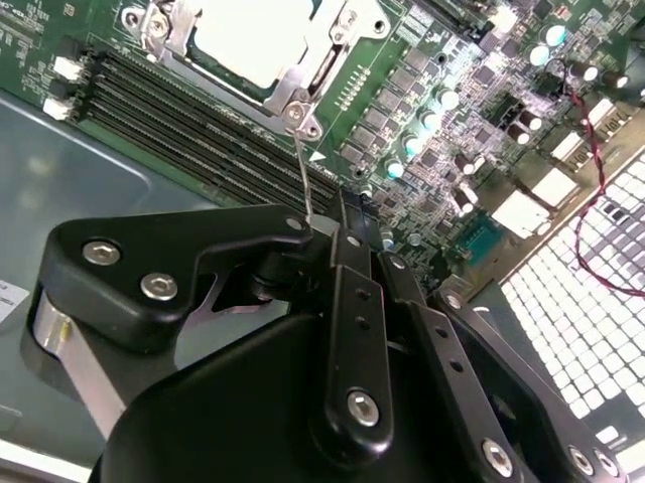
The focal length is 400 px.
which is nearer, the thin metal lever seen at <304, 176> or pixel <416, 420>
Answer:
Pixel <416, 420>
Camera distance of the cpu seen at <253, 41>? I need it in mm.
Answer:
172 mm
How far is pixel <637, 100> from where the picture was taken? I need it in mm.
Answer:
178 mm
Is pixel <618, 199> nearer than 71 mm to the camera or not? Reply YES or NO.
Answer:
NO
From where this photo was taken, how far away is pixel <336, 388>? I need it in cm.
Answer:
6.3 cm
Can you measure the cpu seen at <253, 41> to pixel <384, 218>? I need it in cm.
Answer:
11.1 cm
